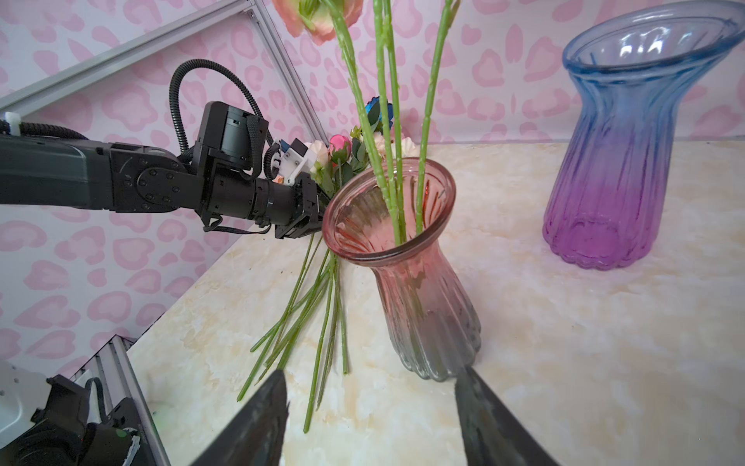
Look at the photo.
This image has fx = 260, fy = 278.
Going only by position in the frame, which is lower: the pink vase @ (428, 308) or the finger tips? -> the finger tips
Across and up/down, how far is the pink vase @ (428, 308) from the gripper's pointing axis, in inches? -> 2.0 inches right, 2.6 inches down
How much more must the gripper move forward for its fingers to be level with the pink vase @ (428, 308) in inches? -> 4.3 inches
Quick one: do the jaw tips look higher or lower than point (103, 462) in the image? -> higher
